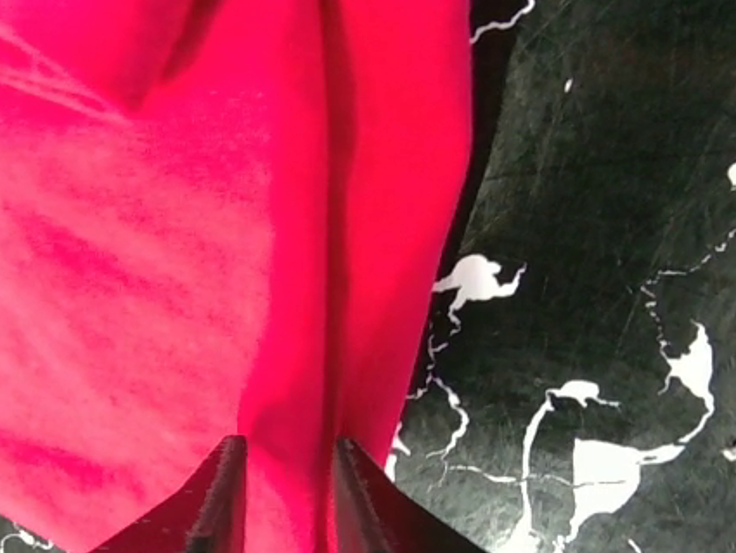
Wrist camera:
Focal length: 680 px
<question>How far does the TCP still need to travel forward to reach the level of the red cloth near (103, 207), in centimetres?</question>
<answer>3.4 centimetres</answer>
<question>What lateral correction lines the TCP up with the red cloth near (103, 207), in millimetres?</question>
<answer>38 millimetres to the left</answer>
